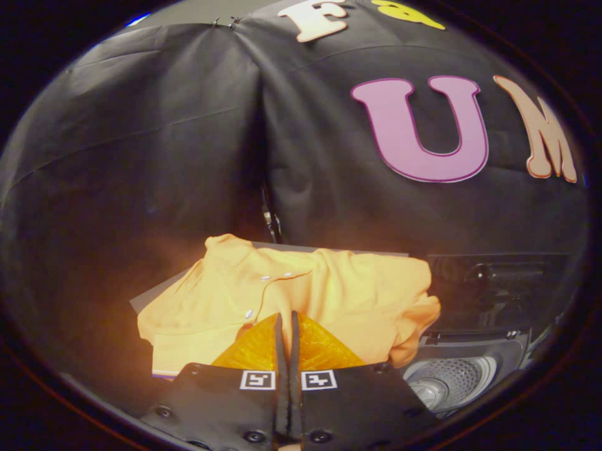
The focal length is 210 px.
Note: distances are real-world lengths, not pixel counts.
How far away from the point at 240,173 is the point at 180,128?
193mm

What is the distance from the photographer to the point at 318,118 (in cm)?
44.4

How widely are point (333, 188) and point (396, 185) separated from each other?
6.40 inches

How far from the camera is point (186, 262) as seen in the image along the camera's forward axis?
0.400m

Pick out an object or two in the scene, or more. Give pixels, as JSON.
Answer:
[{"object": "washing machine", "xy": [451, 376]}, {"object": "orange polo shirt", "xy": [289, 289]}]

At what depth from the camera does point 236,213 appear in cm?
47.3

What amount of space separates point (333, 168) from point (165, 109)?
1.437 ft

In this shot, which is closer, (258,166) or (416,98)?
(416,98)

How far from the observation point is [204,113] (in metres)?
0.358

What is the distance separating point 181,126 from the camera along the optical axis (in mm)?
336

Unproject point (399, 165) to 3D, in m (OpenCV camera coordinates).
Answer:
(0.220, -0.154, 0.403)

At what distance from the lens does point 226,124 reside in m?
0.393

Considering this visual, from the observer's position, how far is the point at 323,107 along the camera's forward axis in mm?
424

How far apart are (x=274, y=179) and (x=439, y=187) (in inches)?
15.96

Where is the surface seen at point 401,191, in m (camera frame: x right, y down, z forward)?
(0.232, -0.091, 0.434)

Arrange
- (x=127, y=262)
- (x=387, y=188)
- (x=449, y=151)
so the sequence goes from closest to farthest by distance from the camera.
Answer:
1. (x=127, y=262)
2. (x=449, y=151)
3. (x=387, y=188)

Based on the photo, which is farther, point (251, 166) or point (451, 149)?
point (251, 166)

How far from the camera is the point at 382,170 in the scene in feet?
1.431
